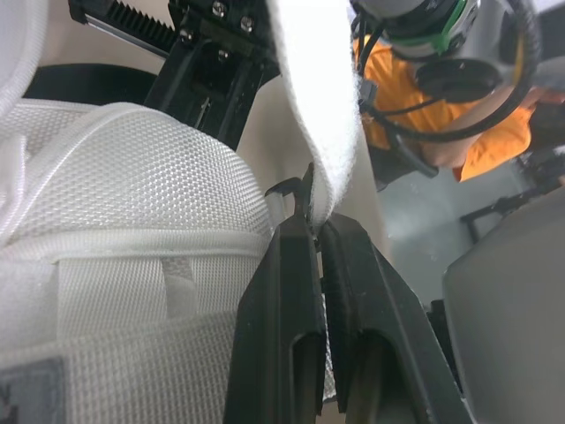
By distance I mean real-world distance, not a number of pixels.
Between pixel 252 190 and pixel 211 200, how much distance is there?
0.016m

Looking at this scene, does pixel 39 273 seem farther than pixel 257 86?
No

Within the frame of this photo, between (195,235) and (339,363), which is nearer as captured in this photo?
(339,363)

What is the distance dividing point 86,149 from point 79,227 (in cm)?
1.8

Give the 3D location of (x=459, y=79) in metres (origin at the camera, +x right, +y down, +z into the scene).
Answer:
(0.136, -0.103, 0.271)

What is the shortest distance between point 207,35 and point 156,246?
0.077 metres

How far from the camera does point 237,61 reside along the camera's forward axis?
12.4 cm

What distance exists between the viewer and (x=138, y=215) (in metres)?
0.085

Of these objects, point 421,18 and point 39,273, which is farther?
point 421,18

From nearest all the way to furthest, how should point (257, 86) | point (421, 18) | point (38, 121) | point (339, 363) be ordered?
1. point (339, 363)
2. point (38, 121)
3. point (257, 86)
4. point (421, 18)

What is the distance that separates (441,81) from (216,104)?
227mm

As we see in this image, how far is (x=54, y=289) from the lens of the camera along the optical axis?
0.071 m

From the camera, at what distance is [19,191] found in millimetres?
68

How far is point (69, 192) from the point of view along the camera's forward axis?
0.078 m

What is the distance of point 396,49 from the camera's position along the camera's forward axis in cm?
26.2

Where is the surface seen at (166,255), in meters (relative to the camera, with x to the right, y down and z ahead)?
(-0.029, 0.011, 0.086)

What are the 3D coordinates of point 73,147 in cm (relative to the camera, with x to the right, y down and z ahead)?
(-4.8, -1.5, 7.9)

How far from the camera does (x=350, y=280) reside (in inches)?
2.52

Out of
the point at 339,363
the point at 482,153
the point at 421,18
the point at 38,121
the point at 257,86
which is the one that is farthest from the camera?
the point at 482,153

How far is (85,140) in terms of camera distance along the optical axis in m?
0.081

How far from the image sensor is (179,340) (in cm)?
7.4
